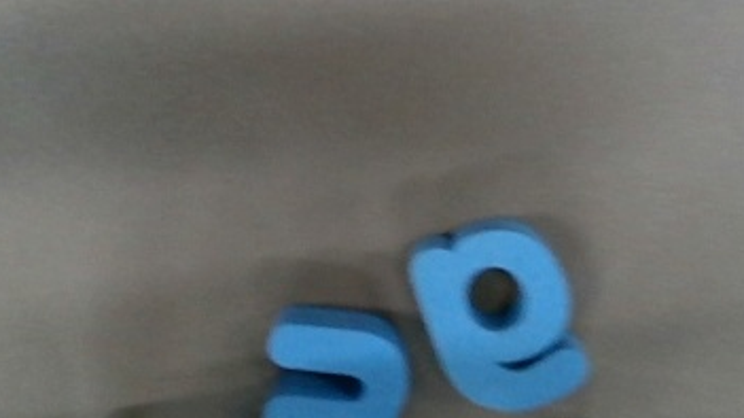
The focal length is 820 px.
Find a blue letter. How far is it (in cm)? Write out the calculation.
Position in the image: (516, 359)
Endpoints: (434, 339), (568, 294)
Apparent size = √((568 − 434)² + (339 − 294)²) = 141 px
Real size ≈ 2.3 cm
Depth = focal length × real size ÷ apparent size = 820 × 2.3 ÷ 141 = 13.4 cm
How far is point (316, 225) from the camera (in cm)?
13.9
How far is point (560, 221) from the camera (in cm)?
13.7
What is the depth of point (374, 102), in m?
0.133
